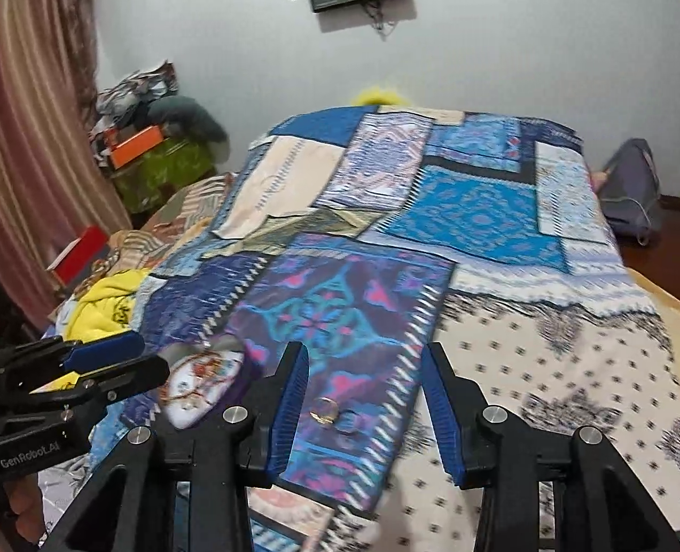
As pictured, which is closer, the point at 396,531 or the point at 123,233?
the point at 396,531

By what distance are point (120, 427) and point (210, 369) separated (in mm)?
140

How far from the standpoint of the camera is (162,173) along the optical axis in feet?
4.683

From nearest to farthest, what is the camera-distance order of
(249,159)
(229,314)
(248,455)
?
(248,455) → (229,314) → (249,159)

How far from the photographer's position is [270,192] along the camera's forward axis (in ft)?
2.076

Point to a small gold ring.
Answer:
(323,410)

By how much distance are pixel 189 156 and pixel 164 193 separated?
45.6 cm

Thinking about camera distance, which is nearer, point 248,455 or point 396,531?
point 248,455

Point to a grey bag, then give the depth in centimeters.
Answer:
[629,184], 88.6 centimeters

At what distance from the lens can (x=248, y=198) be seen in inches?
24.55

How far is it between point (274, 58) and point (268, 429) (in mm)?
1631

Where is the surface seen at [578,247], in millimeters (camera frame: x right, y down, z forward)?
(343, -40, 385)

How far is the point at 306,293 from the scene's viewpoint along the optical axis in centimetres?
32.4

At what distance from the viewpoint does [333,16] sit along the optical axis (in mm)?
1076

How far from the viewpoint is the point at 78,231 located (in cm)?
140.9

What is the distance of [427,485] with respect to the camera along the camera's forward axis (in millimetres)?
189

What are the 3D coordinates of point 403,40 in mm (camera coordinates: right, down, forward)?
(242, -961, 1079)

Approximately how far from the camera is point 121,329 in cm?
49.9

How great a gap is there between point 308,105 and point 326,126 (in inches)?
33.23

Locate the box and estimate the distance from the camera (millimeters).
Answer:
[204, 379], 252 millimeters

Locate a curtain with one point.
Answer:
(13,131)
